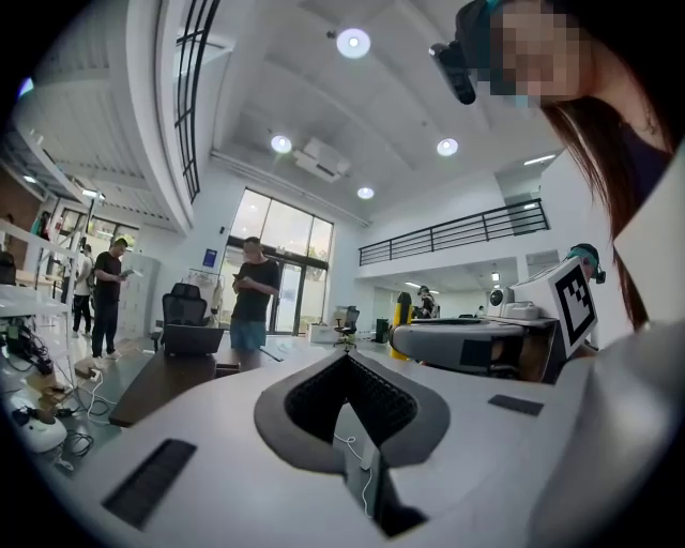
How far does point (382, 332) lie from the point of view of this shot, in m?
6.367
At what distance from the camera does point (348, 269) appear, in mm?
6174
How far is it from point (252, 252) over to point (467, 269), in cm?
494.6
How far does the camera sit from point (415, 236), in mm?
4775
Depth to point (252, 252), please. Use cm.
143.1
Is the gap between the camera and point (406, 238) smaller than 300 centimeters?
no
